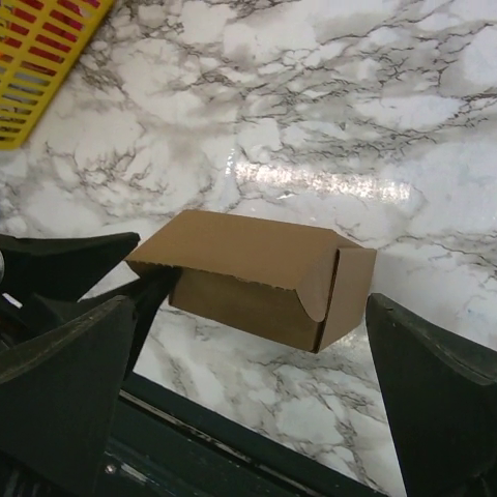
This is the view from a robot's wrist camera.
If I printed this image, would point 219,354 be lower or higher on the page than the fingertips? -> lower
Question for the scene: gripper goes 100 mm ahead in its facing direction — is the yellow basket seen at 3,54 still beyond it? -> yes
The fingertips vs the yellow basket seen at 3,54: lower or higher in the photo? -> lower
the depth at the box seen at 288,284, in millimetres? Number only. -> 190
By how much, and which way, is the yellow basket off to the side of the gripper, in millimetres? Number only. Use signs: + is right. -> -249
